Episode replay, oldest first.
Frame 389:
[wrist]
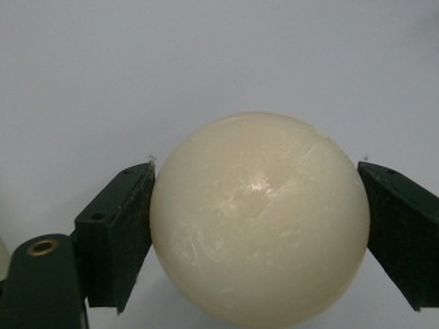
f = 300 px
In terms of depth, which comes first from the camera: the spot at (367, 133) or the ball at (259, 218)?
The ball at (259, 218) is closer to the camera.
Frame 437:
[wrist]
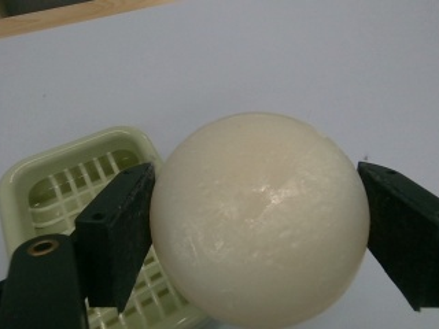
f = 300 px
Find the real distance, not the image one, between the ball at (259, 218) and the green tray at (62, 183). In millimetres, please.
~145 mm
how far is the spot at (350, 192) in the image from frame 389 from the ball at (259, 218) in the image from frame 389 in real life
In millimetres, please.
Just about 27 mm.
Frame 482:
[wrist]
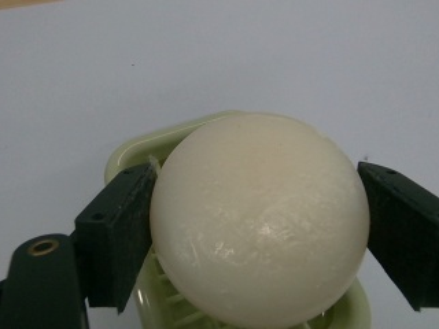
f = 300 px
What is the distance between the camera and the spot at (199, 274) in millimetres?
About 70 mm.
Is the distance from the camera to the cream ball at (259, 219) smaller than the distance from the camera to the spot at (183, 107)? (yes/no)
Yes
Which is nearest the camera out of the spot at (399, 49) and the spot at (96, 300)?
Should be the spot at (96, 300).
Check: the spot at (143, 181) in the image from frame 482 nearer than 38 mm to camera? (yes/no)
No
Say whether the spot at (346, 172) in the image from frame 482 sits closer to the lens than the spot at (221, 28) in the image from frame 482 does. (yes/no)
Yes
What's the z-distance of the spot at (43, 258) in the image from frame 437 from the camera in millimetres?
The depth is 61 mm.
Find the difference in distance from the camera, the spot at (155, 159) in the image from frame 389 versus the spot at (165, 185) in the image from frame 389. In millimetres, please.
The spot at (155, 159) in the image from frame 389 is 105 mm farther back.
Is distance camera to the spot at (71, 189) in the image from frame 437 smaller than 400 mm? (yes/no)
Yes
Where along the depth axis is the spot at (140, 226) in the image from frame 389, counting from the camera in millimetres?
Its depth is about 82 mm.
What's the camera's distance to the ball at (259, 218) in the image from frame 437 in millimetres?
About 72 mm from the camera.
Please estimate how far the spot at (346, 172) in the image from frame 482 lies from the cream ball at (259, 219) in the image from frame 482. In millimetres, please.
It comes to 30 mm.
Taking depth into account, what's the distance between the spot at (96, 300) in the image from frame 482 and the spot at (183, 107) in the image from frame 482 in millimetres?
~143 mm
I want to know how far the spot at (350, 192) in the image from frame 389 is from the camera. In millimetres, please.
The depth is 79 mm.
